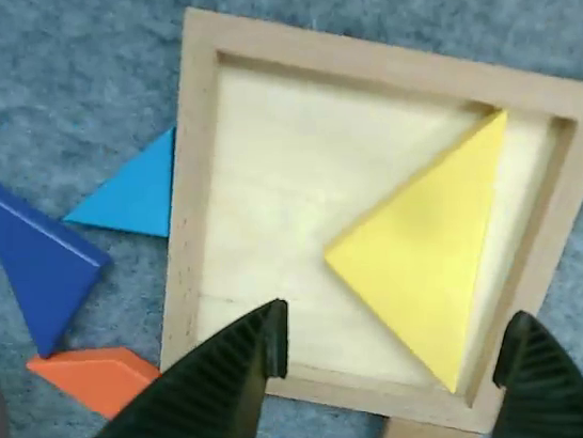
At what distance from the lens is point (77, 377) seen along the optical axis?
17.7cm

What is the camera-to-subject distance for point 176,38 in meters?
0.144

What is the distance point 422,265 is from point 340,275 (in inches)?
1.03

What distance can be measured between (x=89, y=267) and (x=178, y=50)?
7.5 centimetres

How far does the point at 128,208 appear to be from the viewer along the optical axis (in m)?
0.155

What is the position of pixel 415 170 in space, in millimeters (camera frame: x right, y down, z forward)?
(38, -15, 145)

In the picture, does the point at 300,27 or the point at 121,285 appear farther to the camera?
the point at 121,285

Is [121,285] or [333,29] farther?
[121,285]

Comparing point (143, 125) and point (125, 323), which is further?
point (125, 323)

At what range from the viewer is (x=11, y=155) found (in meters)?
0.162

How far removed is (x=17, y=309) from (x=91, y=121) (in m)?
0.079

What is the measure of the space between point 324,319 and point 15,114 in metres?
0.120

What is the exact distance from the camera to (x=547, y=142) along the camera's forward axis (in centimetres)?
13.8

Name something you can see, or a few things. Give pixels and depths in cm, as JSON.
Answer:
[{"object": "yellow triangle", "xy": [436, 256], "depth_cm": 14.9}, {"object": "wooden tray", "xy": [194, 181], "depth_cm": 14.9}]

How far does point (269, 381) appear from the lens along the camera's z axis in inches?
6.87

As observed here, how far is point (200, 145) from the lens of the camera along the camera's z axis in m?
0.145

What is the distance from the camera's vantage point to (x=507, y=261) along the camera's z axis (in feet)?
0.499

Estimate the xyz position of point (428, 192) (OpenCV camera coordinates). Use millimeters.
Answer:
(41, -8, 142)
